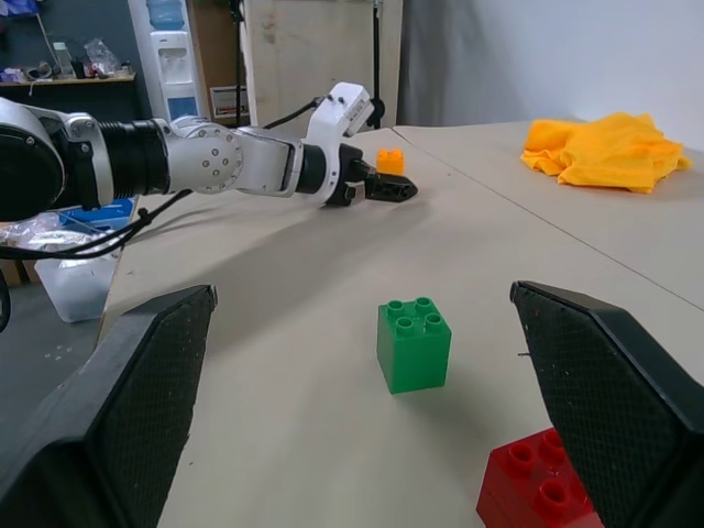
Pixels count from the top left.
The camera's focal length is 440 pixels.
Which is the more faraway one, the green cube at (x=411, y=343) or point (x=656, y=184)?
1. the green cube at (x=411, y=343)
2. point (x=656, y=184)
2.
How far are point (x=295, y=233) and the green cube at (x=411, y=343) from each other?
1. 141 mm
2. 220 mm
2.
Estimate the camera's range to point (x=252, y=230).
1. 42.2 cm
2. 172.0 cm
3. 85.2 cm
1.
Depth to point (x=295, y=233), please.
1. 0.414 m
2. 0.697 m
1.
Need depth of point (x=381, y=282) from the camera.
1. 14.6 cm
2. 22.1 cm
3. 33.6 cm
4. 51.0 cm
3.
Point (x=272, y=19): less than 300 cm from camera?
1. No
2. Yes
2.
